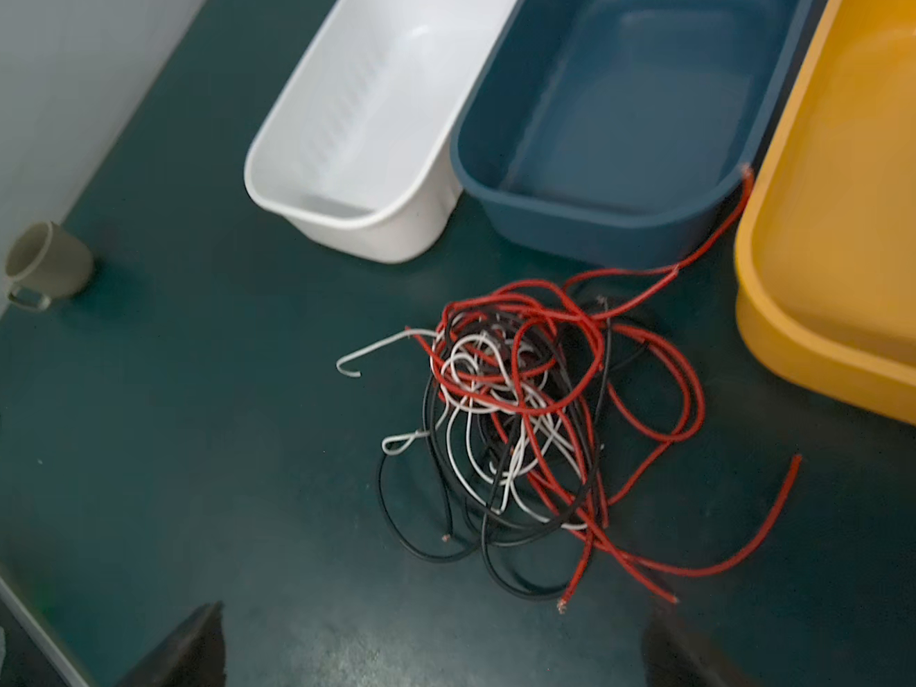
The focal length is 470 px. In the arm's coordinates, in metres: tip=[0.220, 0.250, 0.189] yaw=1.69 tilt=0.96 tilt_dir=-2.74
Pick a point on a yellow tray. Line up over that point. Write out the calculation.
Yellow tray: at (907, 244)
Going straight down, the gripper lands at: (553, 610)
Gap right in the picture ≈ 0.196 m
Gap up in the picture ≈ 0.155 m
Picture right, in the arm's axes = (cos(yaw), sin(yaw)) = (cos(1.69), sin(1.69)) = (-0.119, 0.993)
Picture up, in the arm's axes = (-sin(yaw), cos(yaw)) = (-0.993, -0.119)
Move = gap right × picture right + gap up × picture up = 0.196 × (-0.119, 0.993) + 0.155 × (-0.993, -0.119) = (-0.177, 0.176) m
New position = tip + move = (0.220, 0.250) + (-0.177, 0.176) = (0.043, 0.426) m
Length of the move = √((-0.177)² + 0.176²) = 0.250 m
Lined up before moving (within 0.02 m)? 0.250 ≥ 0.02, so no
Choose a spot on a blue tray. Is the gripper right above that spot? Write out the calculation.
Blue tray: at (635, 82)
Going straight down, the gripper lands at: (553, 610)
Gap right in the picture ≈ 0.096 m
Gap up in the picture ≈ 0.314 m
Picture right, in the arm's axes = (cos(yaw), sin(yaw)) = (cos(1.69), sin(1.69)) = (-0.119, 0.993)
Picture up, in the arm's axes = (-sin(yaw), cos(yaw)) = (-0.993, -0.119)
Move = gap right × picture right + gap up × picture up = 0.096 × (-0.119, 0.993) + 0.314 × (-0.993, -0.119) = (-0.323, 0.058) m
New position = tip + move = (0.220, 0.250) + (-0.323, 0.058) = (-0.103, 0.308) m
Length of the move = √((-0.323)² + 0.058²) = 0.328 m
Lined up (within 0.02 m)? 0.328 ≥ 0.02, so no
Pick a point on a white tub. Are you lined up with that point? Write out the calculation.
White tub: at (348, 166)
Going straight down, the gripper lands at: (553, 610)
Gap right in the picture ≈ -0.135 m
Gap up in the picture ≈ 0.328 m
Picture right, in the arm's axes = (cos(yaw), sin(yaw)) = (cos(1.69), sin(1.69)) = (-0.119, 0.993)
Picture up, in the arm's axes = (-sin(yaw), cos(yaw)) = (-0.993, -0.119)
Move = gap right × picture right + gap up × picture up = -0.135 × (-0.119, 0.993) + 0.328 × (-0.993, -0.119) = (-0.310, -0.173) m
New position = tip + move = (0.220, 0.250) + (-0.310, -0.173) = (-0.090, 0.077) m
Length of the move = √((-0.310)² + (-0.173)²) = 0.355 m
Lined up (within 0.02 m)? 0.355 ≥ 0.02, so no
